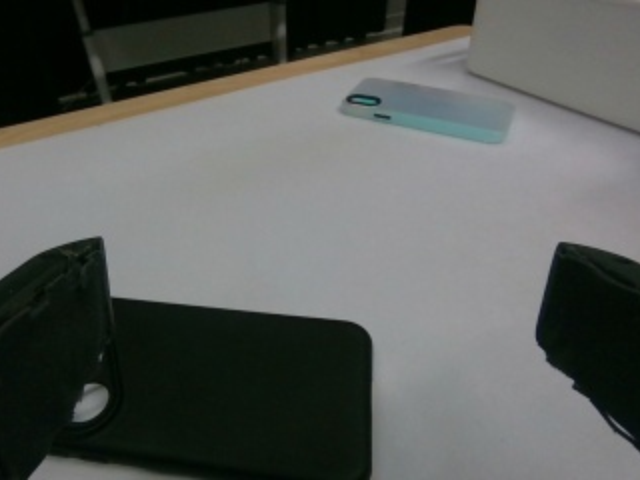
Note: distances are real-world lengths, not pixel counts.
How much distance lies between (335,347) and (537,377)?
0.091 meters

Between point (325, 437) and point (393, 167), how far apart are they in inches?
8.81

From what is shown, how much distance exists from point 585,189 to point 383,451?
25.0cm

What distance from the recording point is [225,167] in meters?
0.333

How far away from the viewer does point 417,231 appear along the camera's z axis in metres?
0.280

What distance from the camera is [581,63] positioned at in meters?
0.393

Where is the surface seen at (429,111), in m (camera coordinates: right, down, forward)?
(0.096, -0.116, 0.398)

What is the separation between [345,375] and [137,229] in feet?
0.550

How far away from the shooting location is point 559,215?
11.66 inches

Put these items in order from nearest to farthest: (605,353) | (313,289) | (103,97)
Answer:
1. (605,353)
2. (313,289)
3. (103,97)

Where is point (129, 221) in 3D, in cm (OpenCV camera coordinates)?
(-12.7, -1.3, 27.8)

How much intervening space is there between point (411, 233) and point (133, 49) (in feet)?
5.350

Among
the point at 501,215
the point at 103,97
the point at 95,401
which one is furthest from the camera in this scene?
the point at 103,97

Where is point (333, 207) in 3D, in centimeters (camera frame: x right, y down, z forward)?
(0.8, -2.2, 29.7)

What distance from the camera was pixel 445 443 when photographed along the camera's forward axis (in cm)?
17.7

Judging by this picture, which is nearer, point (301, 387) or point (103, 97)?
point (301, 387)

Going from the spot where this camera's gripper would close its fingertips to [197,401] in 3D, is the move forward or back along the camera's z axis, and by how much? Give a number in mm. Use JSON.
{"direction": "forward", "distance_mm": 59}

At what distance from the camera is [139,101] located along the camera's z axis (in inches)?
18.53

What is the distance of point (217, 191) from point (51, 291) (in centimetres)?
25.0

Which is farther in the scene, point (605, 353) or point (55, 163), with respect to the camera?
point (55, 163)

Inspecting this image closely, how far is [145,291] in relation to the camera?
231 mm

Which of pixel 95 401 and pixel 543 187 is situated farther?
pixel 543 187

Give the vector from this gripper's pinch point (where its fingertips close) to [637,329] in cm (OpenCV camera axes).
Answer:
(4.9, 0.6, -4.3)

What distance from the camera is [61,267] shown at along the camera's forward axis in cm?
6.9

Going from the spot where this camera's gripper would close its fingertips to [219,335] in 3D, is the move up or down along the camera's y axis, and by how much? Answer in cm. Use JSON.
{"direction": "down", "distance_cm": 3.7}

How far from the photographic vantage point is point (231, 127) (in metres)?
0.386

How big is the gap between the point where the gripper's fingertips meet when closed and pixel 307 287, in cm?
12.6
